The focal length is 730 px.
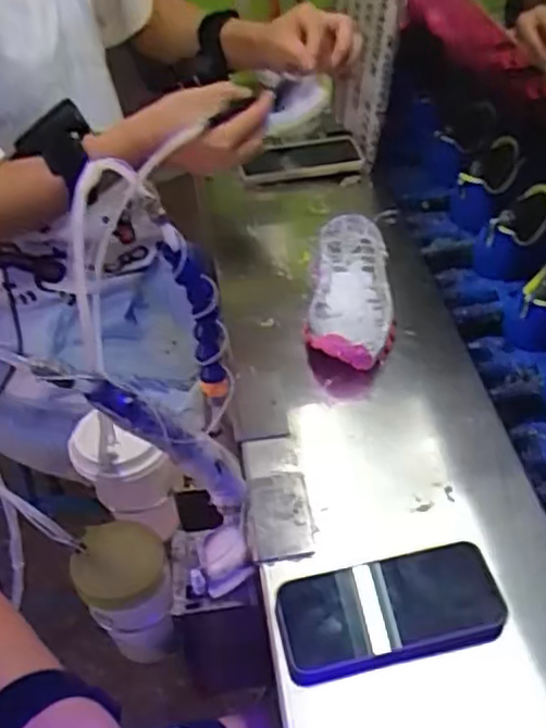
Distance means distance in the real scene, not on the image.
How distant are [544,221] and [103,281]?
56.4 cm

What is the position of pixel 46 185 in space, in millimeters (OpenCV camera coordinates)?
(-216, -169, 795)

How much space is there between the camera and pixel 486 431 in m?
0.661

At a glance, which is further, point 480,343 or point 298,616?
point 480,343

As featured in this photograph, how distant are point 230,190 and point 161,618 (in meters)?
0.715

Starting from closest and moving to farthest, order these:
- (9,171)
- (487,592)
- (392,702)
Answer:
(487,592)
(392,702)
(9,171)

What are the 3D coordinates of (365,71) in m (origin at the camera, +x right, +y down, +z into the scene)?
(0.137, -0.400, 1.084)

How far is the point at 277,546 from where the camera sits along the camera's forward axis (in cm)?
56.8

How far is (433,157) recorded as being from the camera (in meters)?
1.214

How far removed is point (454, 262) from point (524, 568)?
1.817 feet

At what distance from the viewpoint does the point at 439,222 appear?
41.33 inches

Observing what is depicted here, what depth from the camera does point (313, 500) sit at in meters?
0.611

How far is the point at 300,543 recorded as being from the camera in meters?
0.569

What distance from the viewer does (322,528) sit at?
595mm

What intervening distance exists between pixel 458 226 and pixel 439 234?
0.102ft

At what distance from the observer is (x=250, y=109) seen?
79.3 centimetres

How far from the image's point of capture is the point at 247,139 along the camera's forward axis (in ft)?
2.620

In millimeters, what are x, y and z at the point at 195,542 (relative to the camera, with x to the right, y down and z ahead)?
(-68, 161, 652)

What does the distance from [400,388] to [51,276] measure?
0.466 meters

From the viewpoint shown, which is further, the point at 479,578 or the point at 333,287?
the point at 333,287

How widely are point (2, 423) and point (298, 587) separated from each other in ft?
1.781

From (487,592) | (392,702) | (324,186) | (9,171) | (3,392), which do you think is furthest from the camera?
(324,186)

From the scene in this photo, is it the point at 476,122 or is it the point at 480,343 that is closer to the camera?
the point at 480,343
